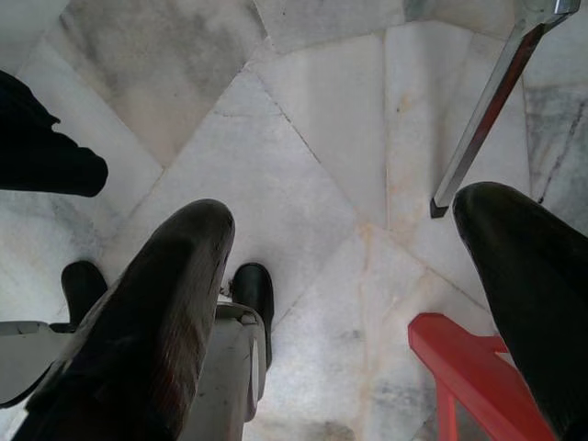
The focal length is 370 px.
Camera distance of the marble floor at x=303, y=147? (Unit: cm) Measured from the camera, the marble floor at x=303, y=147 is 63.6 cm away.
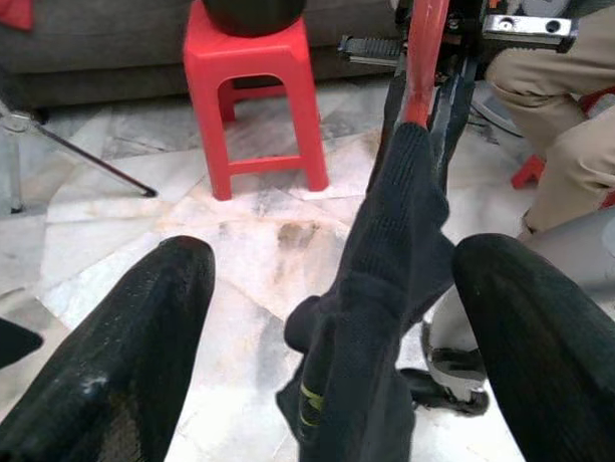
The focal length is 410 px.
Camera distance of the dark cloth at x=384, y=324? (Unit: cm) Measured from the camera, the dark cloth at x=384, y=324 is 10.0 cm away.
